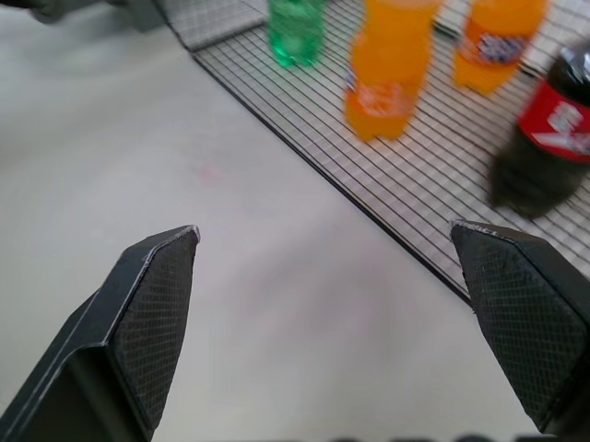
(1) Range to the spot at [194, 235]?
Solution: 0.098 m.
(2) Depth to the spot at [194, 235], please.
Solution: 0.098 m.
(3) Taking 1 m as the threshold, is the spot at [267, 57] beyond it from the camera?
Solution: No.
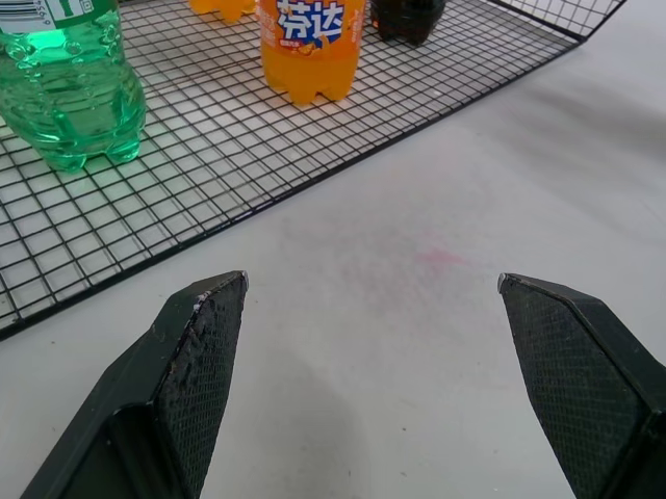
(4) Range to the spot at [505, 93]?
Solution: 0.311 m.
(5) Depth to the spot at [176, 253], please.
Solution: 0.182 m.
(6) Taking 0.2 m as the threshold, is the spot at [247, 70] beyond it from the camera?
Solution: Yes.
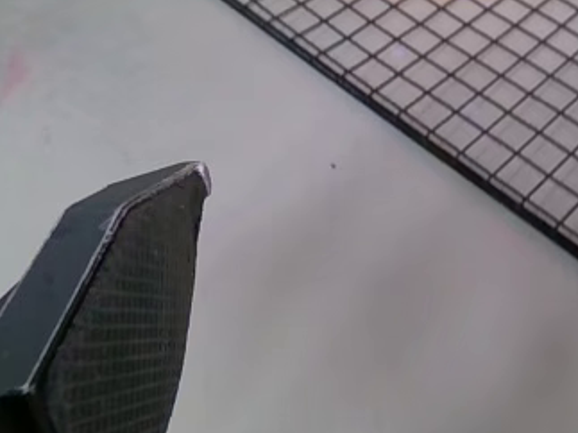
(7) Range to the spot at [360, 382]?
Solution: 0.192 m.
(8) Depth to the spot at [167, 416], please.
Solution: 0.089 m.
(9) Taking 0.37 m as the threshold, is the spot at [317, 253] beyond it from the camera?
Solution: No.
